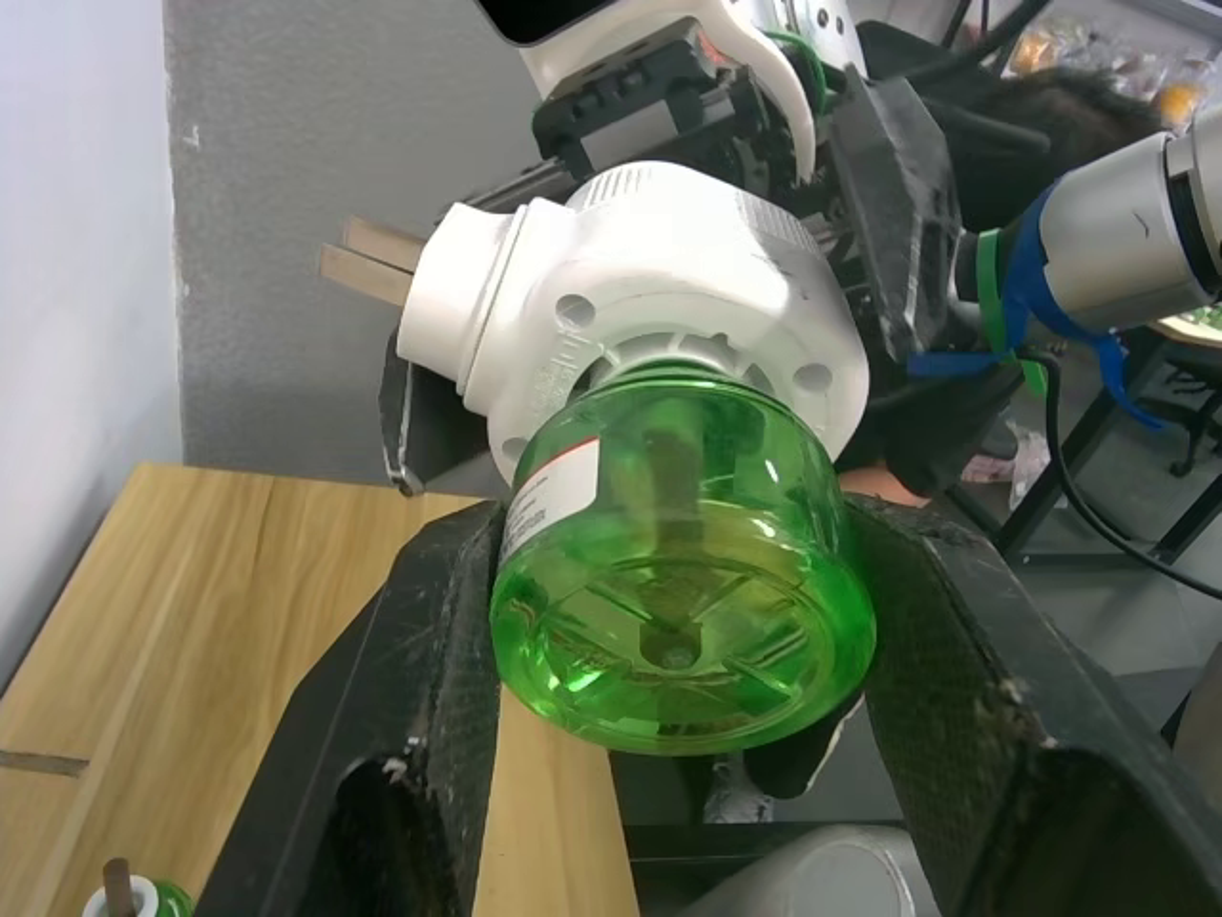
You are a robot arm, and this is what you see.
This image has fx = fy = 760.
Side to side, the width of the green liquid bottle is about 4.0 centimeters.
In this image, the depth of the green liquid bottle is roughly 8.1 centimeters.
